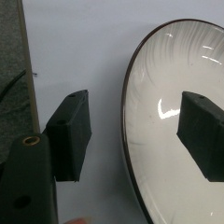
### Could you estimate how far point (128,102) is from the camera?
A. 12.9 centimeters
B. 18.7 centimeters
A

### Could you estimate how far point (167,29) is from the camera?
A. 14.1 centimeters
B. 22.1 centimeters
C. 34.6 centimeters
A

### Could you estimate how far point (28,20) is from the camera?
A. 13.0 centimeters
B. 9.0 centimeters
A

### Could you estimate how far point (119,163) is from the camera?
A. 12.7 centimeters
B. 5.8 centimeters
A

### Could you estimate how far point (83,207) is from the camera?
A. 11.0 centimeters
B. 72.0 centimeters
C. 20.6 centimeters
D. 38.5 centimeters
A

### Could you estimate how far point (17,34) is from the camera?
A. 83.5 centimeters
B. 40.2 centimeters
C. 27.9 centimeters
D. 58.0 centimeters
A

